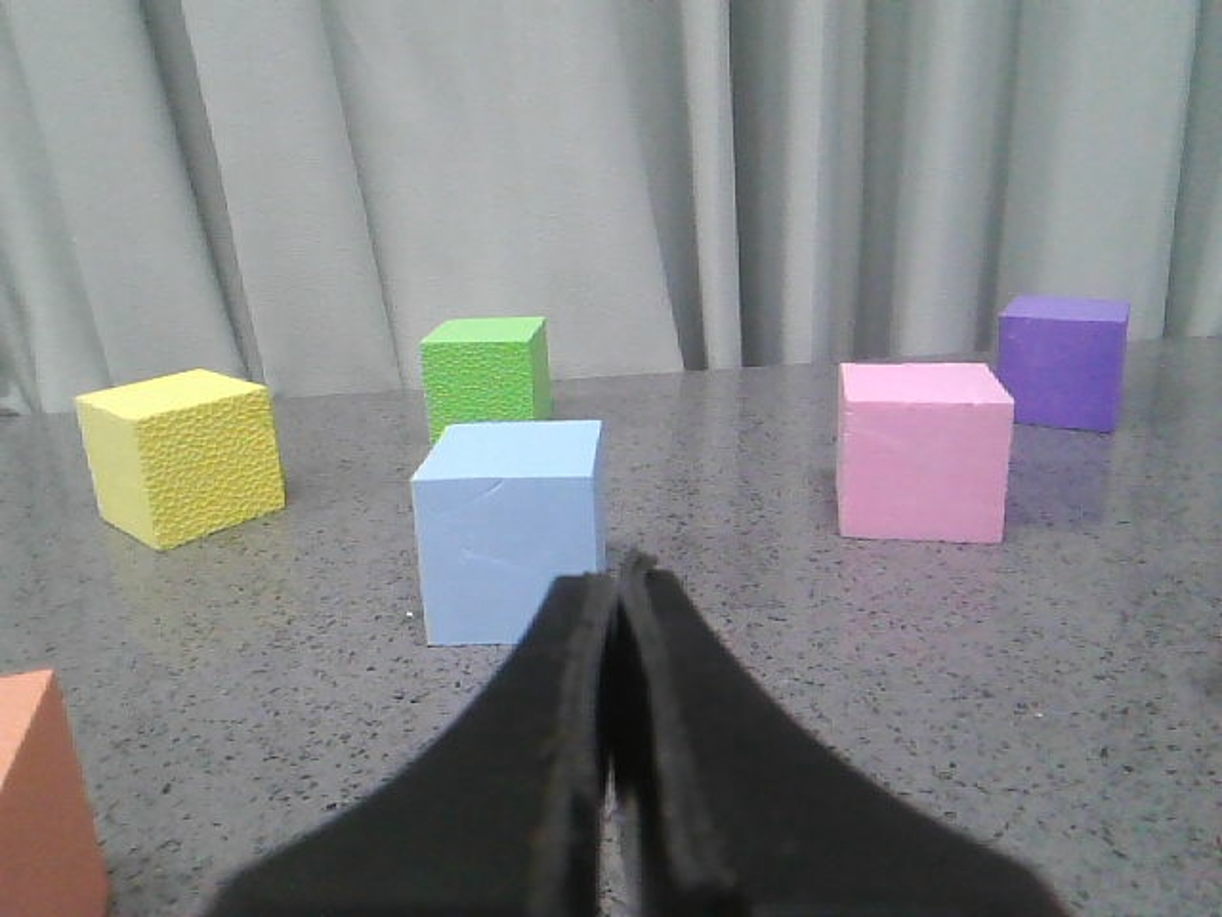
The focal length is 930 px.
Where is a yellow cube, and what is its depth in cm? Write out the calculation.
Location: (182, 457)
Edges: (91, 479), (278, 437)
Apparent size = √((278 - 91)² + (479 - 437)²) = 192 px
Physical size ≈ 8.5 cm
Depth = focal length × physical size / apparent size = 930 × 8.5 / 192 = 41.2 cm
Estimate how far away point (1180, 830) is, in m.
0.226
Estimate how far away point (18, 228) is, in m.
0.582
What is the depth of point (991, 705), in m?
0.276
